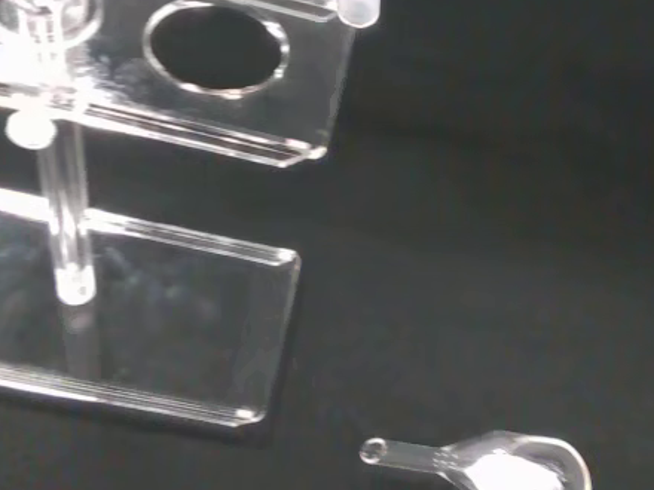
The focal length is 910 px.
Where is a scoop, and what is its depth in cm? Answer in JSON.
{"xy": [513, 474], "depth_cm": 42.0}
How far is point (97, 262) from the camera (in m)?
0.450
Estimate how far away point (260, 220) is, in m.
0.487
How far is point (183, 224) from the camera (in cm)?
47.4
